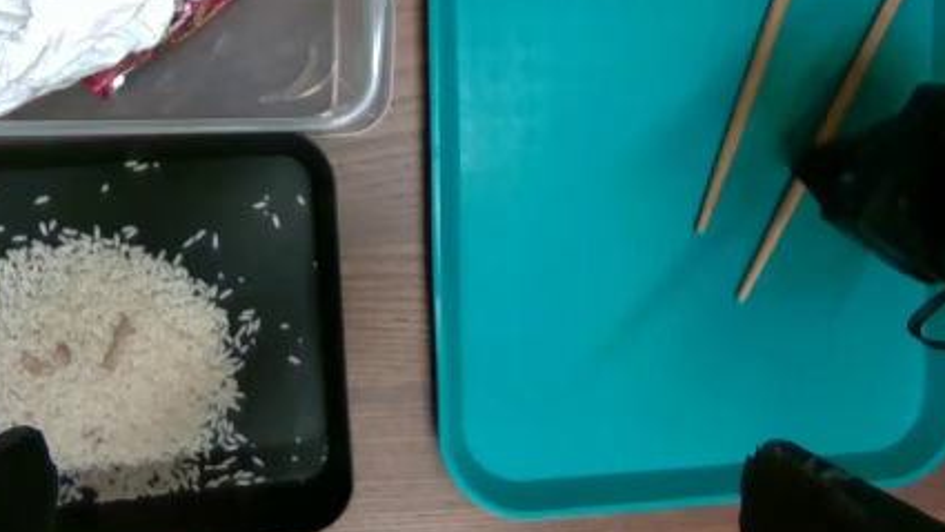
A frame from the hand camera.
Find: distance between gripper tips and the rice at x=101, y=363. In cm, please. A rough figure will do. Leave out the unit.

30

